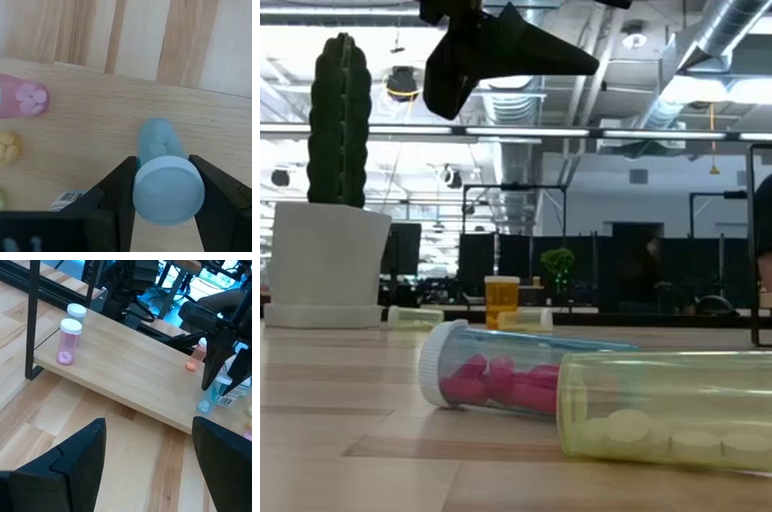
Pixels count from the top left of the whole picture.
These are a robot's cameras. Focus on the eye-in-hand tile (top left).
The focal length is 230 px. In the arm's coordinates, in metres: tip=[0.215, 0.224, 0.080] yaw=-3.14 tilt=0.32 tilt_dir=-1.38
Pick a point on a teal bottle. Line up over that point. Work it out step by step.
Teal bottle: at (164, 176)
Going straight down, the gripper lands at: (162, 167)
Error right in the image ≈ 0.000 m
Error up in the image ≈ 0.003 m
Image right, in the arm's axes = (cos(yaw), sin(yaw)) = (cos(-3.14), sin(-3.14)) = (-1.000, -0.002)
Image up, in the arm's axes = (-sin(yaw), cos(yaw)) = (0.002, -1.000)
Move = error right · image right + error up · image up = 0.000 · (-1.000, -0.002) + 0.003 · (0.002, -1.000) = (0.000, -0.003) m
New position = tip + move = (0.215, 0.224) + (0.000, -0.003) = (0.215, 0.221) m
Length of the move = √(0.000² + (-0.003)²) = 0.003 m
Lined up before moving (within 0.02 m)? 0.003 < 0.02, so yes
